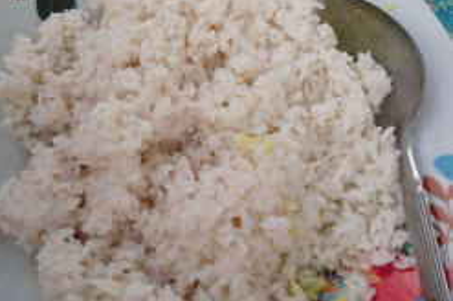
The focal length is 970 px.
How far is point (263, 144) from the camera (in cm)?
42.6
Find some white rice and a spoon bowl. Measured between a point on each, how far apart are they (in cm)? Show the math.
White rice: pixel (195, 162), depth ≈ 43.1 cm
Spoon bowl: pixel (384, 50), depth ≈ 45.9 cm
Gap across the image ≈ 10.2 cm
Depth gap = 45.9 - 43.1 = 2.8 cm
Straight-line distance = sqrt(gap across the image^2 + depth gap^2) = sqrt(10.2^2 + 2.8^2) = 10.6 cm
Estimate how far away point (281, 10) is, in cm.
47.0
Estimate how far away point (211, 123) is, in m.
0.435
